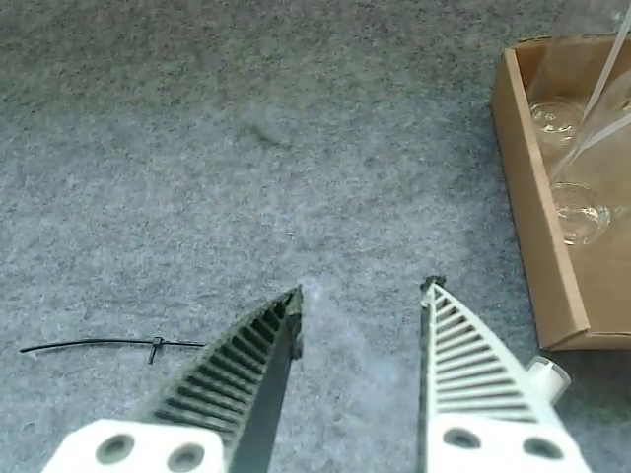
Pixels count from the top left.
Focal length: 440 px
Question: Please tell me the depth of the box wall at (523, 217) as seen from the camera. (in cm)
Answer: 21.9 cm

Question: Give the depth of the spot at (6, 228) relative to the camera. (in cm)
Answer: 27.2 cm

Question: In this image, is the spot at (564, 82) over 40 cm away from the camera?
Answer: No

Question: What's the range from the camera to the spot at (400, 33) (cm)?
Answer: 29.8 cm

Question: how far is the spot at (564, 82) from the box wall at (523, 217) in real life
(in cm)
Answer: 8.9 cm

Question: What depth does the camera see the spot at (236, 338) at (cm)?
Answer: 11.2 cm

